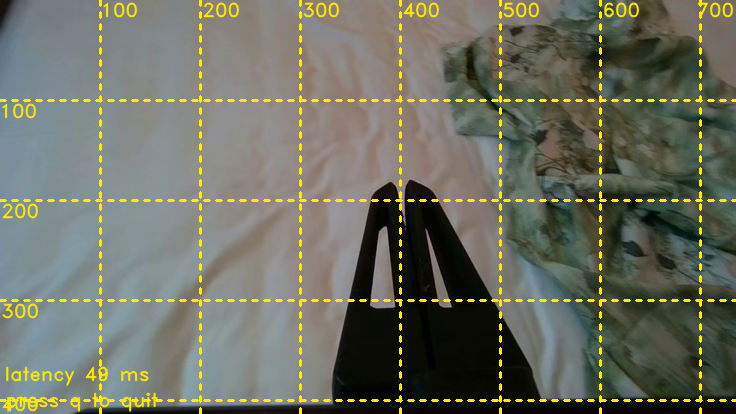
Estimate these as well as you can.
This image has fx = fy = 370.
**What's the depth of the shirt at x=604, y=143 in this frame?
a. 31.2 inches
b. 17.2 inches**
b

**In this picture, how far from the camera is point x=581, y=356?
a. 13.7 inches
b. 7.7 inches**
a

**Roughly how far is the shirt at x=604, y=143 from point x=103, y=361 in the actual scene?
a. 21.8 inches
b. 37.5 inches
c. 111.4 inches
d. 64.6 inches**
a

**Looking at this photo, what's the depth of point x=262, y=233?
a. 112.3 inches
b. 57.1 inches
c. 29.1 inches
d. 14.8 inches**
d

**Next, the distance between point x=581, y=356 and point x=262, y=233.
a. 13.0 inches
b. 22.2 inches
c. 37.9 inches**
a

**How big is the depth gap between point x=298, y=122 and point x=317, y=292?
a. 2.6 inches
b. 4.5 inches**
b

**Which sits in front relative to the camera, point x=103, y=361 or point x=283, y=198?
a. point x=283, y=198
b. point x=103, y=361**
b

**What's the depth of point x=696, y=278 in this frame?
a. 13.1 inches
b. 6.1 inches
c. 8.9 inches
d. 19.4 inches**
a

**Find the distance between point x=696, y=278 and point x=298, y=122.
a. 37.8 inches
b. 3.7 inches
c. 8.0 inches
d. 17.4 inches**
d

